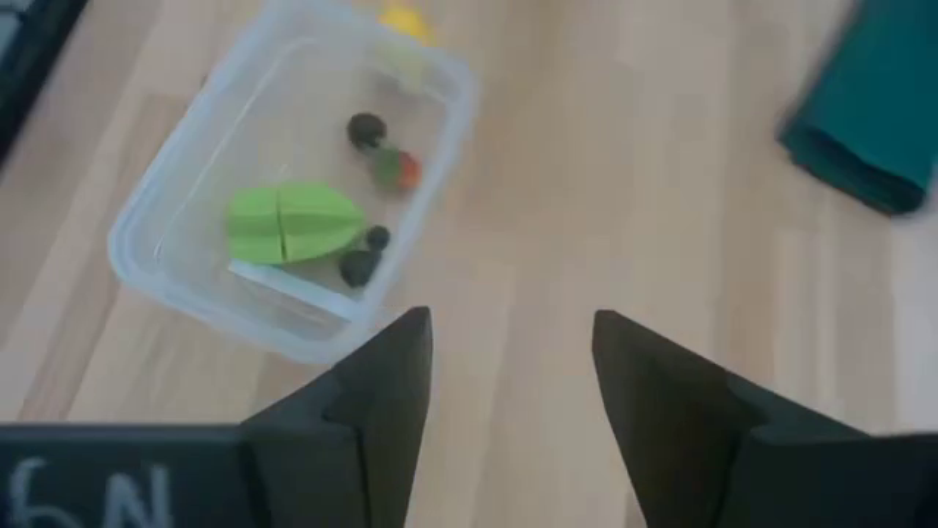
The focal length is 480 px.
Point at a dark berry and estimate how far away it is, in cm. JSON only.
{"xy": [367, 129], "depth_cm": 31.8}
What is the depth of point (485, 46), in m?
0.358
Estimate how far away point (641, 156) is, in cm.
35.3
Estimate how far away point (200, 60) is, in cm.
32.3
